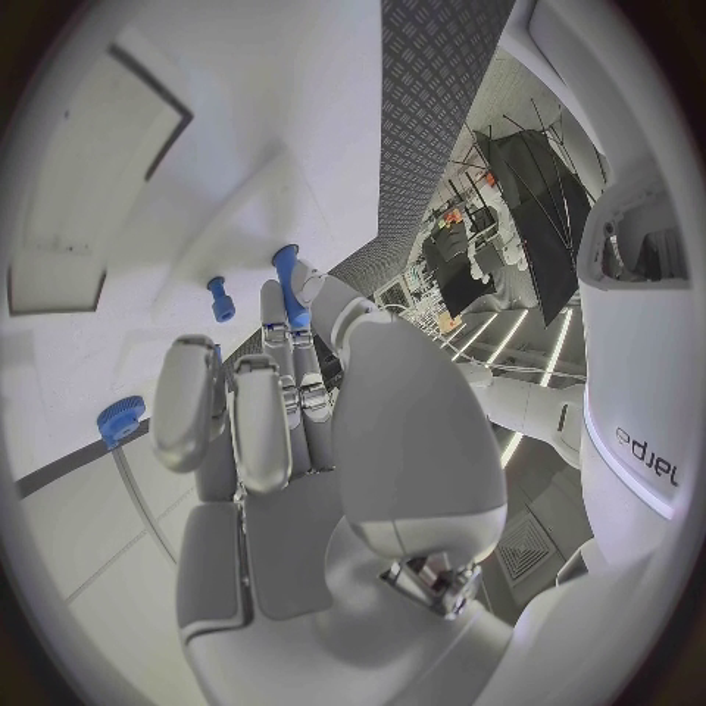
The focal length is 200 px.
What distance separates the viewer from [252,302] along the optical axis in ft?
0.551

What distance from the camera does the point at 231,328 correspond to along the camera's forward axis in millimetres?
186

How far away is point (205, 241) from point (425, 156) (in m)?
0.167

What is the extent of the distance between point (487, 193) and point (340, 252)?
2.602 m

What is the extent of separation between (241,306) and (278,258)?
0.199 feet

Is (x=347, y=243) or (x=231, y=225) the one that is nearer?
(x=231, y=225)

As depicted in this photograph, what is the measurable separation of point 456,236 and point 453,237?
0.040 meters

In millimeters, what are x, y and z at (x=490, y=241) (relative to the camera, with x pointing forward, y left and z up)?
(1938, -1792, 1102)

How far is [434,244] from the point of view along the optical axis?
165.1 centimetres

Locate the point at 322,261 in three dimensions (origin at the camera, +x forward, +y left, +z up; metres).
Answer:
(0.191, 0.024, 0.074)

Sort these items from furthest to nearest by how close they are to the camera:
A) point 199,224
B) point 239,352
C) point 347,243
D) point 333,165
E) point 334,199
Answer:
point 239,352
point 347,243
point 334,199
point 333,165
point 199,224

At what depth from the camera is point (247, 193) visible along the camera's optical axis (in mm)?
72

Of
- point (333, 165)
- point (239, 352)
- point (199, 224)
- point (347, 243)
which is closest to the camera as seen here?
point (199, 224)

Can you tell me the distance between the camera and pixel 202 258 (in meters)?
0.083

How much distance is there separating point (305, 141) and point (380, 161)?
64 millimetres

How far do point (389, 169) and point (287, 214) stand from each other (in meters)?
0.083

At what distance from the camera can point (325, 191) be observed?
10.7cm

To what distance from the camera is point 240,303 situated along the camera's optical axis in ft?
0.508

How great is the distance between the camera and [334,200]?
0.120 m

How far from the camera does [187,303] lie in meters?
0.103

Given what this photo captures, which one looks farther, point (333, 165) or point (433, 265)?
point (433, 265)

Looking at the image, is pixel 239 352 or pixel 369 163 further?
pixel 239 352

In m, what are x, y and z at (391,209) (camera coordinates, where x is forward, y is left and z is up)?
(0.187, -0.048, 0.122)
